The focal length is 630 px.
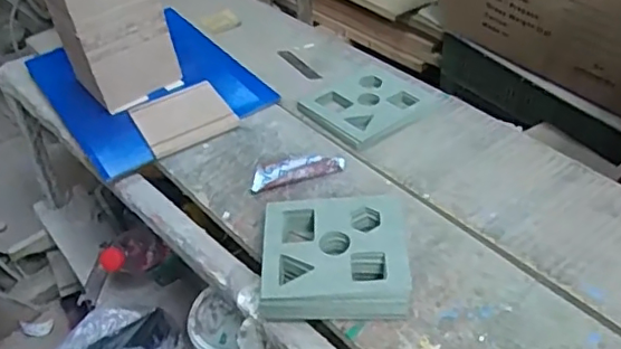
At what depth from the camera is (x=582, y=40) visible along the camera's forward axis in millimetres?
1266

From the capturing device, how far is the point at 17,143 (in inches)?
66.46

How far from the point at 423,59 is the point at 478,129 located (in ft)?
3.41

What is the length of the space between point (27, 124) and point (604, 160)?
1.16 metres

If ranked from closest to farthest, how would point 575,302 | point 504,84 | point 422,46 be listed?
point 575,302 → point 504,84 → point 422,46

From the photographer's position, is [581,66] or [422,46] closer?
[581,66]

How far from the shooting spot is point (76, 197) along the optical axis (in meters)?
1.16

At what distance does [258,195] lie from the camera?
0.72 metres

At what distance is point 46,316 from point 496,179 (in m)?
1.06

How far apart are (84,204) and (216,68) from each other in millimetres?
413

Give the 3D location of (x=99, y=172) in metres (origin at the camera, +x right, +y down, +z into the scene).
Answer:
(-0.258, -0.002, 0.776)

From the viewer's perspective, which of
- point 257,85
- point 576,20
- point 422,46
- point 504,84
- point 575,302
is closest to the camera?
point 575,302

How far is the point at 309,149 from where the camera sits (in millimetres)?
778

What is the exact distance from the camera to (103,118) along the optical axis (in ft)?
2.83

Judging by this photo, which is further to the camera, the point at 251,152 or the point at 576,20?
the point at 576,20

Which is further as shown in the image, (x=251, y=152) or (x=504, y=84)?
(x=504, y=84)

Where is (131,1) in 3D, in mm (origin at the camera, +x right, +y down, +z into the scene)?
(-228, -220, 805)

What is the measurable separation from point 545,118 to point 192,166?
96.1 centimetres

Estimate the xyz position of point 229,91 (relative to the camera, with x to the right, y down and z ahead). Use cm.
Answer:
(-11.2, -11.5, 87.7)

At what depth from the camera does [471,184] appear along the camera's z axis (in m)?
0.71

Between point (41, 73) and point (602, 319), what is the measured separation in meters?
0.84

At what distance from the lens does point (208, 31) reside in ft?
3.38

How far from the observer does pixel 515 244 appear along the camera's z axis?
63.6 cm
